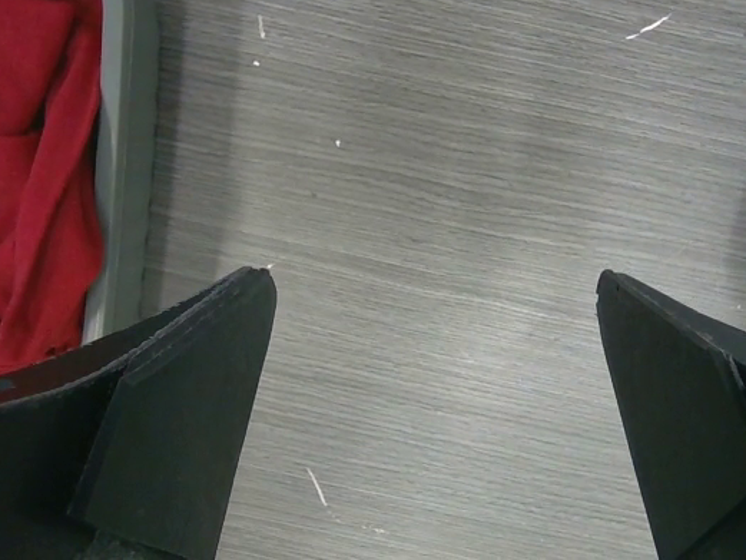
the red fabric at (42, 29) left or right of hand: Left.
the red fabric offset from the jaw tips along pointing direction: 0.127 meters.
